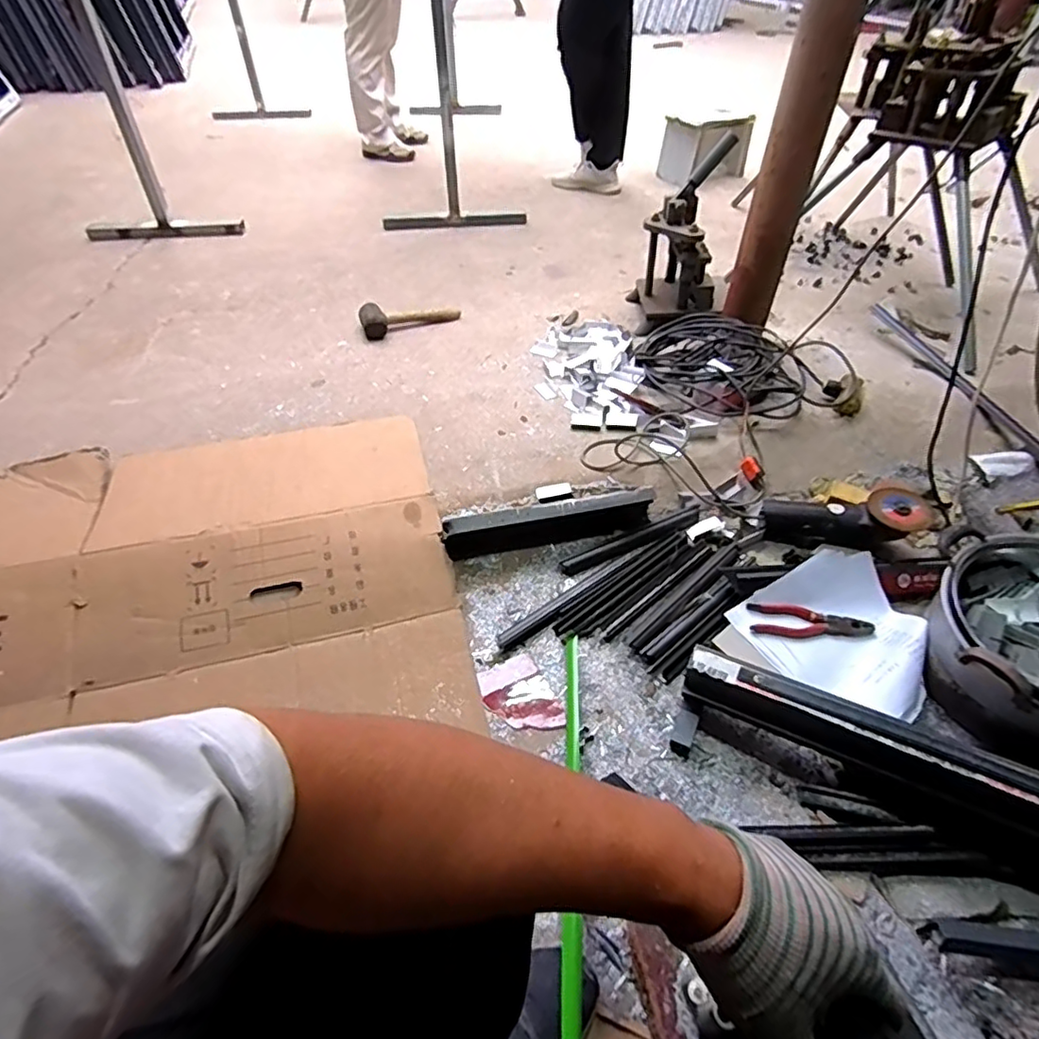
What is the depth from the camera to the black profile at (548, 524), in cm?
108.1
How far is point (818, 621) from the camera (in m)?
0.972
